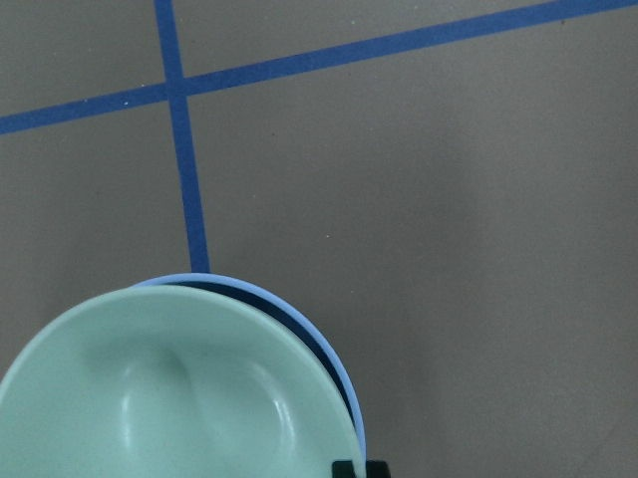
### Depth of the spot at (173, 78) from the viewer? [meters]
Close to 0.246 meters.

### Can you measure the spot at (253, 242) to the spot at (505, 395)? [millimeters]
Looks like 145 millimeters.

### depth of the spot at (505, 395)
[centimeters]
Roughly 22.1 centimeters from the viewpoint.

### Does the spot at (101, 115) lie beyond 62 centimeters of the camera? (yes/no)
No.

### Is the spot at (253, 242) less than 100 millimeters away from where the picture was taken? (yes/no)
No.

